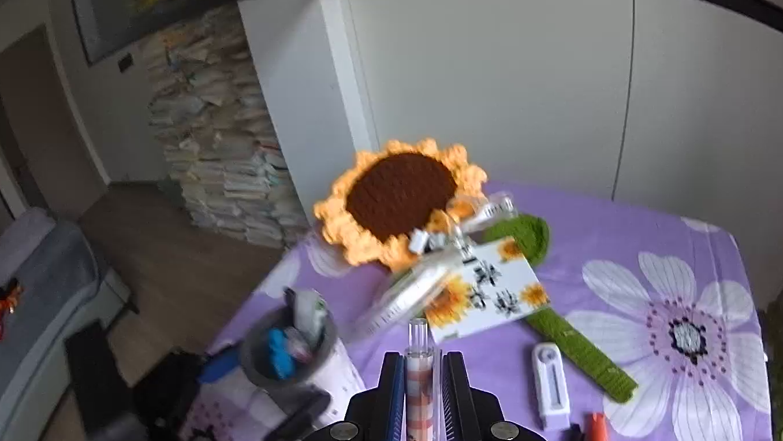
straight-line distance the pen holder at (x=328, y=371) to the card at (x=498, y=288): 17.2 cm
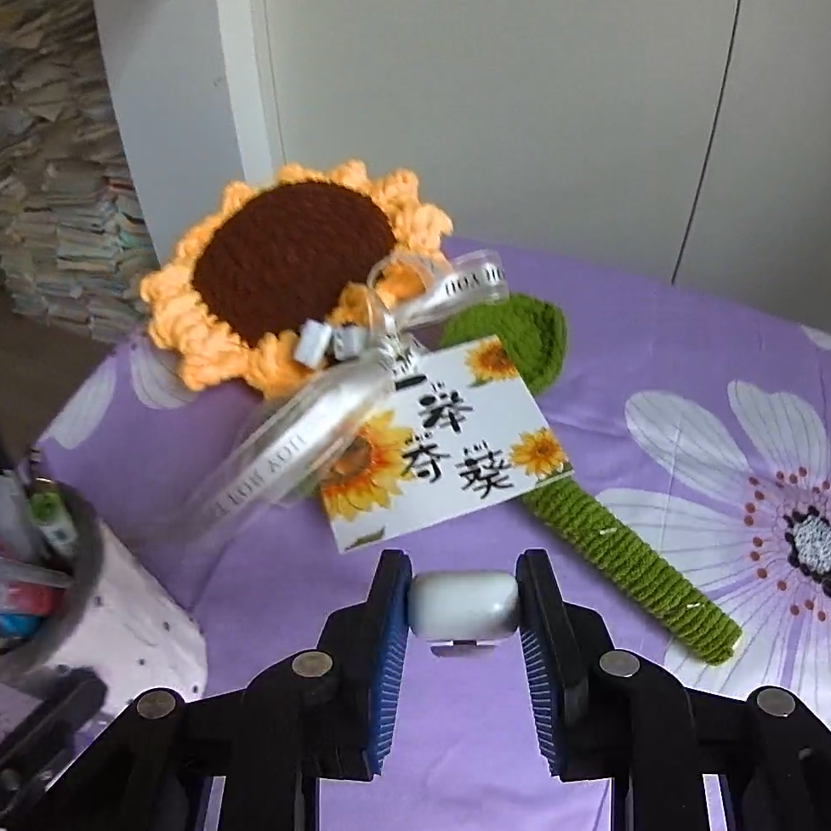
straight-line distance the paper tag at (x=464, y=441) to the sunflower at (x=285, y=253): 14.6 cm
